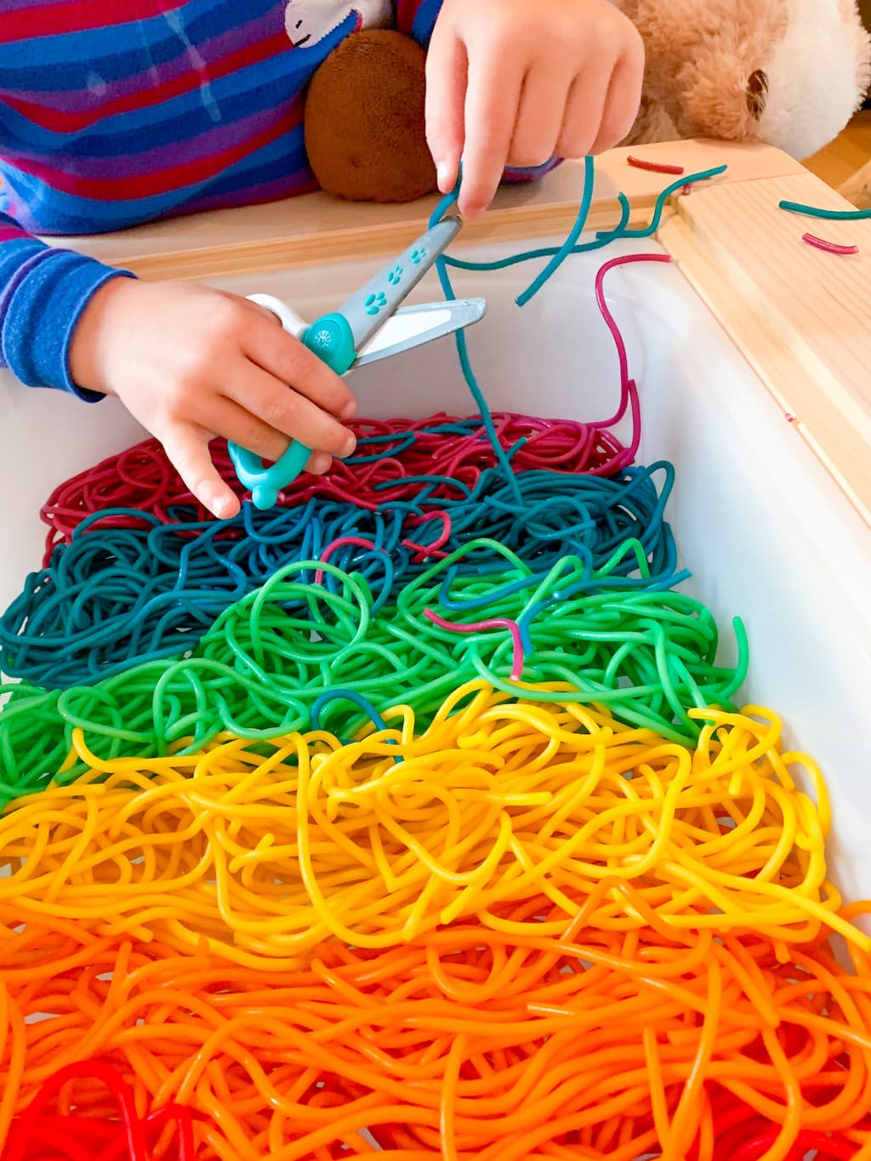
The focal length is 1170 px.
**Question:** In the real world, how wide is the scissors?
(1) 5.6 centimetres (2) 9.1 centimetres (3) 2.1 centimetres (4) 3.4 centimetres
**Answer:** 1

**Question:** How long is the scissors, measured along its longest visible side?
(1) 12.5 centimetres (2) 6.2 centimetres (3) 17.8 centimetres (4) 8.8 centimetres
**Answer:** 1

